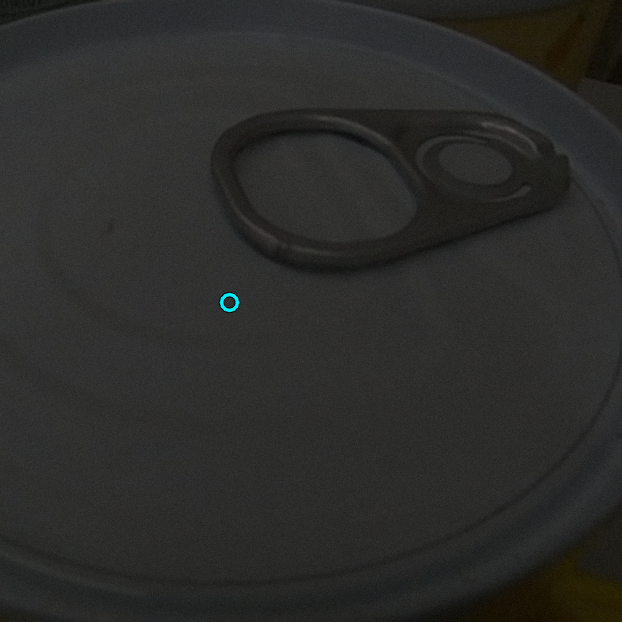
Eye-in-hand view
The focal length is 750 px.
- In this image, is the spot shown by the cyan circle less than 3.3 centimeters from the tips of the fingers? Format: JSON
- {"estimate": false}
